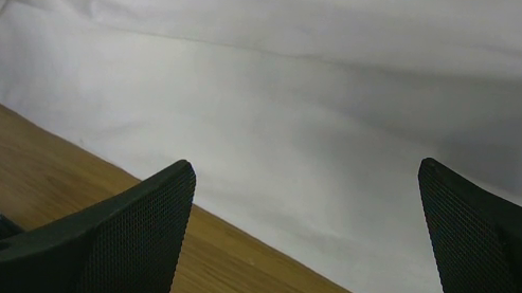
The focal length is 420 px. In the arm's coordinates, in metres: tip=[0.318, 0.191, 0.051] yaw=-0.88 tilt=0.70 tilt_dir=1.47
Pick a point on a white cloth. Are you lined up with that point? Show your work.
White cloth: pixel (307, 25)
Spot straight below the gripper: (348, 131)
Error right in the picture ≈ -0.017 m
Error up in the picture ≈ 0.044 m
Picture right, in the arm's axes = (cos(yaw), sin(yaw)) = (cos(-0.88), sin(-0.88)) = (0.637, -0.771)
Picture up, in the arm's axes = (-sin(yaw), cos(yaw)) = (0.771, 0.637)
Move = error right × picture right + error up × picture up = -0.017 × (0.637, -0.771) + 0.044 × (0.771, 0.637) = (0.023, 0.041) m
New position = tip + move = (0.318, 0.191) + (0.023, 0.041) = (0.341, 0.232) m
Length of the move = √(0.023² + 0.041²) = 0.047 m
Lined up (within 0.02 m)? 0.047 ≥ 0.02, so no
